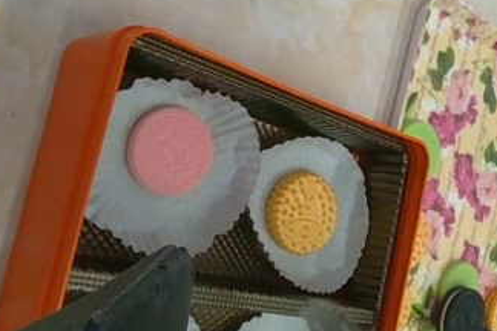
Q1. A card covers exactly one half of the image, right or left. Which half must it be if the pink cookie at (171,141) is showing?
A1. Right

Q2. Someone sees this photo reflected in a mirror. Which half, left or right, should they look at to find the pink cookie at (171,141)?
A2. Right

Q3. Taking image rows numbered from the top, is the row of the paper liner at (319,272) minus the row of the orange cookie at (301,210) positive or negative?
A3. Positive

